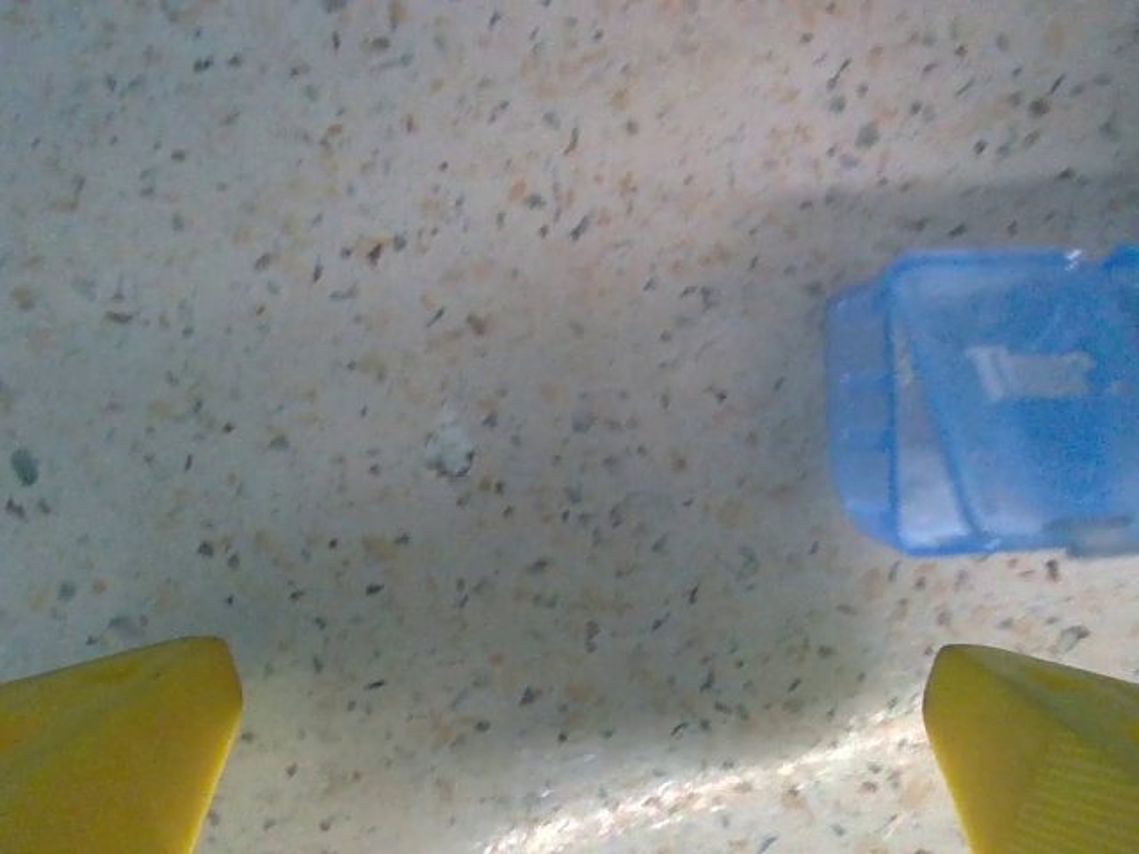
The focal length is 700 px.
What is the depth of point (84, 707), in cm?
7.1
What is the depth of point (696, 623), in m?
0.11
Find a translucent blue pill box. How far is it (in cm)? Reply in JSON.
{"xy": [983, 369], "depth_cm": 9.3}
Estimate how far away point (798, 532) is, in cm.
11.1
